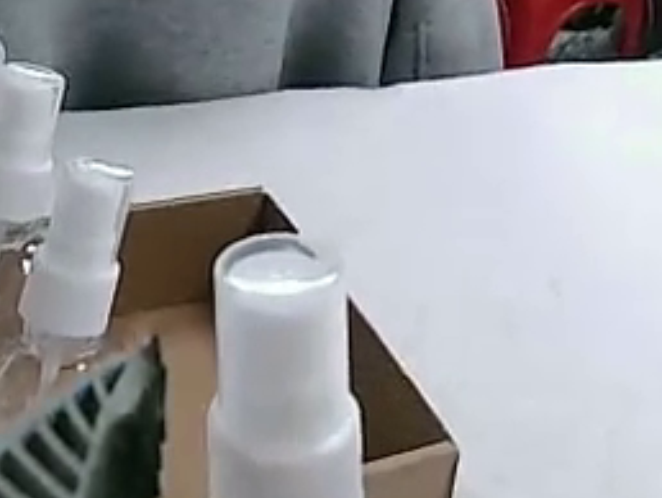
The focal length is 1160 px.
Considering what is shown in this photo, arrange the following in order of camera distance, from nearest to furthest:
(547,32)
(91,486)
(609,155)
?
(91,486) < (609,155) < (547,32)

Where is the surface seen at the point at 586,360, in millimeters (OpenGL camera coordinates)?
(104, -45, -490)

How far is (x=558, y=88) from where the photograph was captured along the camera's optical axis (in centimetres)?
70.6

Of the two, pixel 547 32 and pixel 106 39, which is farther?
pixel 547 32

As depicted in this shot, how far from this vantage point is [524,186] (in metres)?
0.60

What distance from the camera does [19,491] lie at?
10.0 centimetres

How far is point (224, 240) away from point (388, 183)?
133 mm

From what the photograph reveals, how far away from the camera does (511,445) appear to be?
1.466ft

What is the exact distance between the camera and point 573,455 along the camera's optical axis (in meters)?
0.44

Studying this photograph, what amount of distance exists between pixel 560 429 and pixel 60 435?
14.51 inches

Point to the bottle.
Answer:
(283, 496)

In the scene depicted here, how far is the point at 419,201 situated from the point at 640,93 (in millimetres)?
213

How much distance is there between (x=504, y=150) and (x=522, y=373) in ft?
0.61

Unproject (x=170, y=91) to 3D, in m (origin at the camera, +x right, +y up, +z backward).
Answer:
(-0.091, 0.090, -0.650)

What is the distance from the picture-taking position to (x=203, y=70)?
0.65 metres

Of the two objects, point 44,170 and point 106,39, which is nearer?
point 44,170

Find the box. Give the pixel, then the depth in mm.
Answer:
(401, 424), 390 mm

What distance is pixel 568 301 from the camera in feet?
1.72

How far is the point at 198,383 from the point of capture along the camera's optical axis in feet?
1.49
